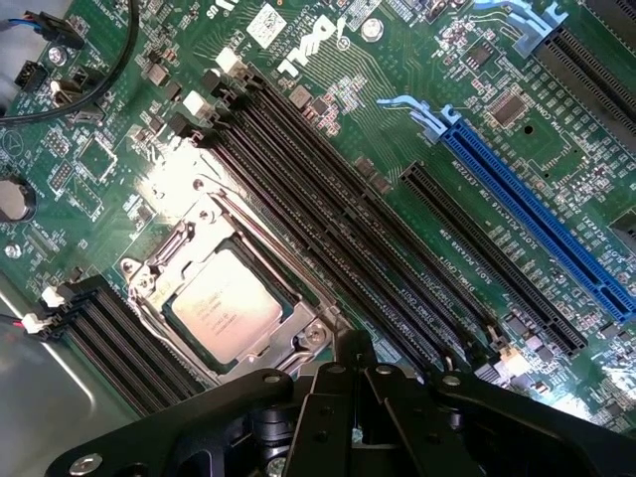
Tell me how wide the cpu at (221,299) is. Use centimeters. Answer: 3.7 centimeters
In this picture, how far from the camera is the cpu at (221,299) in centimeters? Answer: 17.0 centimeters
